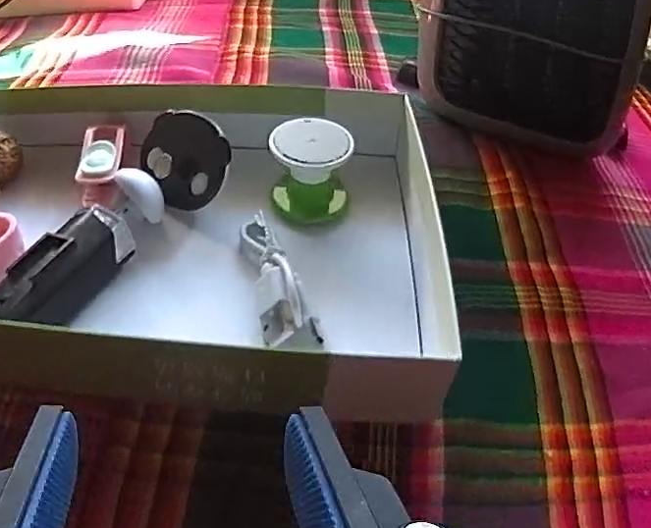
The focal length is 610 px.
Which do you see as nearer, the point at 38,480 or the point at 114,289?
the point at 38,480

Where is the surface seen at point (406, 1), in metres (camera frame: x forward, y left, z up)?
(0.464, -0.076, 0.213)

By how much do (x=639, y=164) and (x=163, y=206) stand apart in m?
0.27

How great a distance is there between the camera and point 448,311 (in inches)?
7.06

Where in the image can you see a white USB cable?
(279, 286)

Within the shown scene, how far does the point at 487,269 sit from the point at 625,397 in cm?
7.7

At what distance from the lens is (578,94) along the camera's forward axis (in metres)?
0.27

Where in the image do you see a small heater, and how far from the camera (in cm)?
(539, 45), 26.4 cm

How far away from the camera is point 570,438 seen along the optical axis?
0.19m

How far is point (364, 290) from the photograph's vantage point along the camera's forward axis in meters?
0.23

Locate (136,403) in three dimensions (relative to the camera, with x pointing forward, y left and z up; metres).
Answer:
(0.183, 0.059, -0.045)

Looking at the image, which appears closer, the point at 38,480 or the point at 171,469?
the point at 38,480

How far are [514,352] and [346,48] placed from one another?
0.25 metres

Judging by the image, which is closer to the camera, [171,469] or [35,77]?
[171,469]

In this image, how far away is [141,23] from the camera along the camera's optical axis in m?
0.40

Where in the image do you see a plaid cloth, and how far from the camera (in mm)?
(623, 398), 201 mm

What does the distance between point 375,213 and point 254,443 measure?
0.384 ft

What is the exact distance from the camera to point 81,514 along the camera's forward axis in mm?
154

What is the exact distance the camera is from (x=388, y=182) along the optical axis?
0.27m

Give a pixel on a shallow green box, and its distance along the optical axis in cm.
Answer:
(102, 364), 16.5 cm

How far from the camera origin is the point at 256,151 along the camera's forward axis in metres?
0.28
